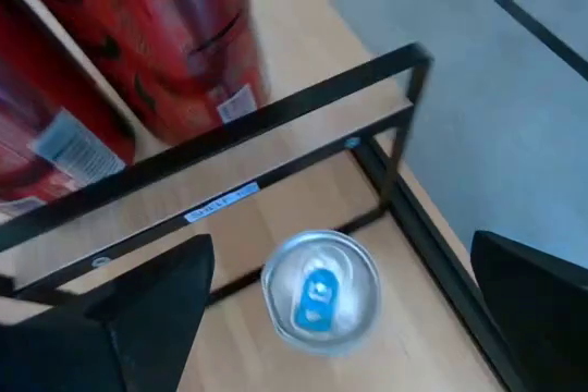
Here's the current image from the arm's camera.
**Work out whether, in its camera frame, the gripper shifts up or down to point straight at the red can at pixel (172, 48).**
up

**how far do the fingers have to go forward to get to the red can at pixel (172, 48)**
3.2 centimeters

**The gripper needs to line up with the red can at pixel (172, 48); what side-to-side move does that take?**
5.7 centimeters to the left

